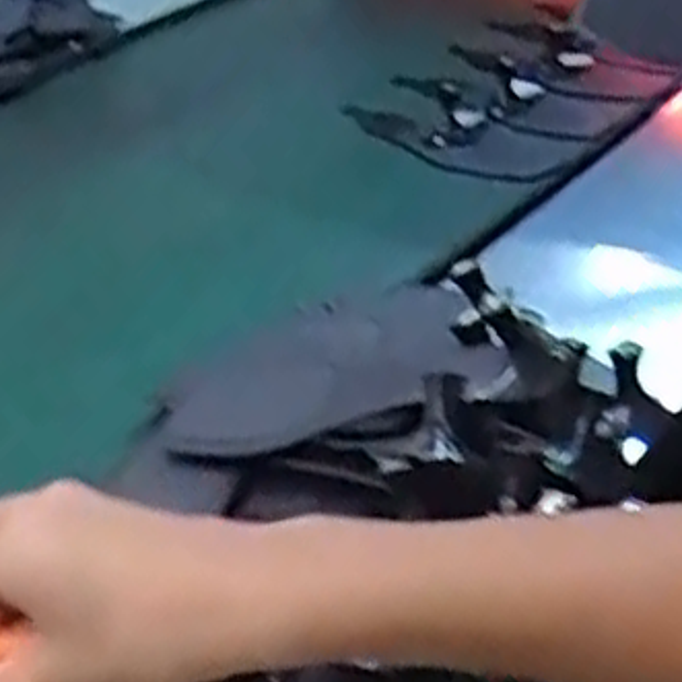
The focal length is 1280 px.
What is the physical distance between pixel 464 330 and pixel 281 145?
504mm

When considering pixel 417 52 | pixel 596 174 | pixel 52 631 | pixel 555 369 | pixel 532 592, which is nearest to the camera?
pixel 532 592

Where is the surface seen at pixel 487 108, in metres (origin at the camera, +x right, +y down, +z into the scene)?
(0.136, -0.216, 1.175)

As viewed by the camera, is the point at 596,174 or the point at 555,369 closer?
the point at 555,369

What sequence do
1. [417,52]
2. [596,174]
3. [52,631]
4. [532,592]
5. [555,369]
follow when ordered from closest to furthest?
1. [532,592]
2. [52,631]
3. [555,369]
4. [596,174]
5. [417,52]

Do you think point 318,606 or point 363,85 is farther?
point 363,85

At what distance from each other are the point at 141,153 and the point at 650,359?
48.1 cm

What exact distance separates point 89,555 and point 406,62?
3.137 ft

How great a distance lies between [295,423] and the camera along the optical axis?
25.95 inches

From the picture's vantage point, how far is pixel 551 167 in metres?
1.046

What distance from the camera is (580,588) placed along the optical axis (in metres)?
0.383

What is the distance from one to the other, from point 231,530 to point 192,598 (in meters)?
0.025

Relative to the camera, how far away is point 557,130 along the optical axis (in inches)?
43.87

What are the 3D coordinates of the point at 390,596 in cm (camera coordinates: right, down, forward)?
(1.6, 8.0, 40.8)

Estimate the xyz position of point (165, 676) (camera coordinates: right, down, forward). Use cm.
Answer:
(-5.6, 10.9, 43.3)

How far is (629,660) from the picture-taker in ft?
1.272

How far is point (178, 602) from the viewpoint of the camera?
0.433m

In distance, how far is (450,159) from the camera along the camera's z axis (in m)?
1.073

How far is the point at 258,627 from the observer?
0.424 m

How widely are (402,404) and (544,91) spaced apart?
62.5cm

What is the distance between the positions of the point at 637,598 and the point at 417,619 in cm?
6.9

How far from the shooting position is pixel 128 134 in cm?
113.3

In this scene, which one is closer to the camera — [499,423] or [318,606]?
[318,606]
